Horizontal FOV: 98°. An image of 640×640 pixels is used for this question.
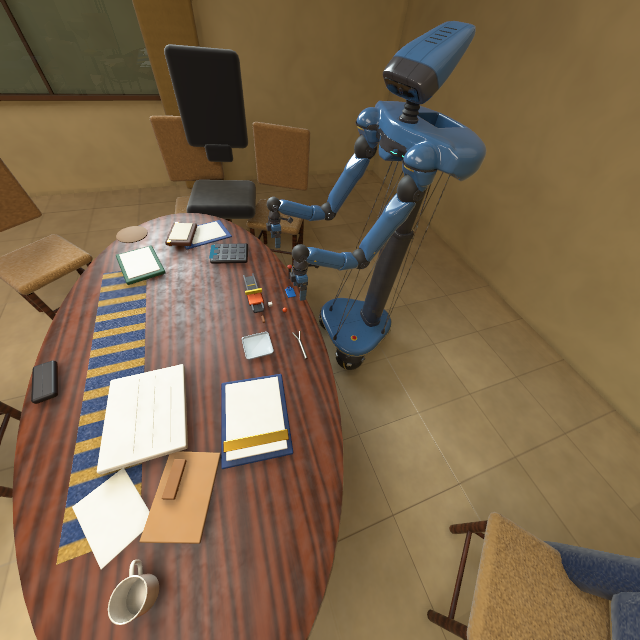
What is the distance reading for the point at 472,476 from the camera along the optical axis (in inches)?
70.39

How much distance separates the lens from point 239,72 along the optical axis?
2011mm

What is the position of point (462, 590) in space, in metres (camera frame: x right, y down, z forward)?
(0.739, 1.403, 1.442)

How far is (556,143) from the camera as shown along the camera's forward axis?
215.7 centimetres

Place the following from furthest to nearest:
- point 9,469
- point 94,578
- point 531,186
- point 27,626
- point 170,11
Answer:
1. point 170,11
2. point 531,186
3. point 9,469
4. point 27,626
5. point 94,578

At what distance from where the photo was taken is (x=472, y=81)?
2.68m

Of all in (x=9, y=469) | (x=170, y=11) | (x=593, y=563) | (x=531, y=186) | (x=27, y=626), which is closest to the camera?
(x=593, y=563)

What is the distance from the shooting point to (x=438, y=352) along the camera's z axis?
7.814 feet

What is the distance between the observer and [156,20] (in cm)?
255.6

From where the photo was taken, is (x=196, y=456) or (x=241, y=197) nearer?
(x=196, y=456)

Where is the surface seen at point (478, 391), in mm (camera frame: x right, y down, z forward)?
(1242, 560, 2177)

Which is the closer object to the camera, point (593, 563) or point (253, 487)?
point (253, 487)

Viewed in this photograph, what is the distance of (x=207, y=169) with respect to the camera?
2.51m

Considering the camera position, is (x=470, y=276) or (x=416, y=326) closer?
(x=416, y=326)

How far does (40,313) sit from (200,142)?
194.0cm

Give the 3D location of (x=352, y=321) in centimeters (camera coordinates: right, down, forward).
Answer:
(25.4, 1.2, 216.9)

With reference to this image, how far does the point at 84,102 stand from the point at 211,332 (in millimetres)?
3394

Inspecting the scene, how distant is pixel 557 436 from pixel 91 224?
15.716 feet

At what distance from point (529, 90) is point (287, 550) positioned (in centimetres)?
343.4

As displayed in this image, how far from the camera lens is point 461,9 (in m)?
2.63

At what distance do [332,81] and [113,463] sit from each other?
4.41 meters

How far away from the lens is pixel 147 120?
3.18 meters

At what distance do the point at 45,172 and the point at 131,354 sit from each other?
3.57 metres
